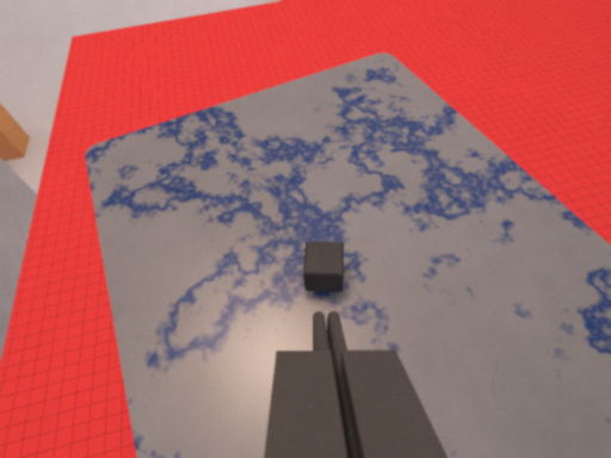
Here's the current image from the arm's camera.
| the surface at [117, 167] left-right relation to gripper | left |
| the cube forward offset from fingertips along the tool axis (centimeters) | 15 |
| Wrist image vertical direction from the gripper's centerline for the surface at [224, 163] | up |
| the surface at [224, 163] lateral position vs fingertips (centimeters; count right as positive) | -9 |
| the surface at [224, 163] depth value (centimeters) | 40 |
